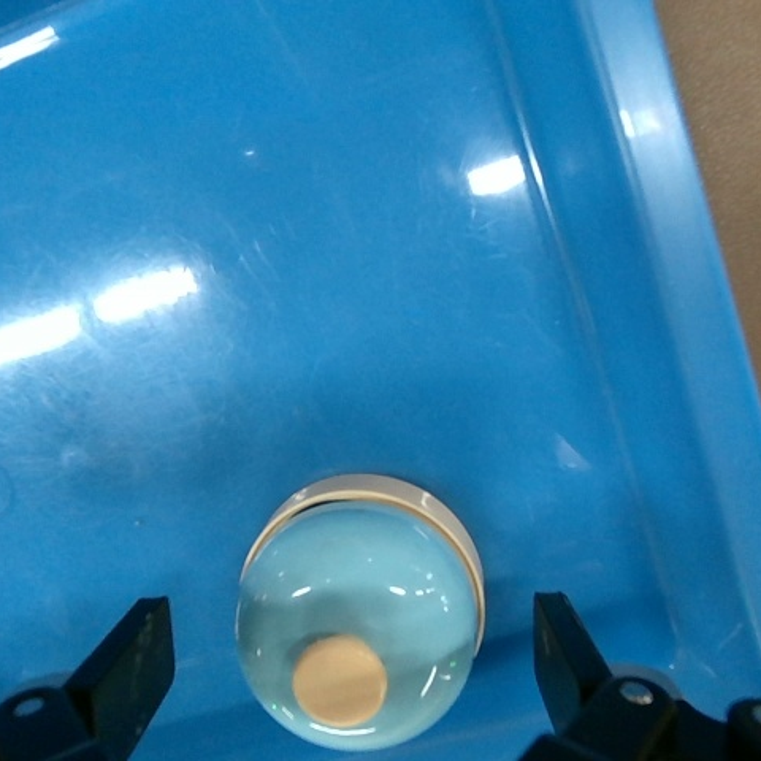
Q: L/R offset to the pale-blue bell near 359,611 from the tips? Measure in mm.
A: 3mm right.
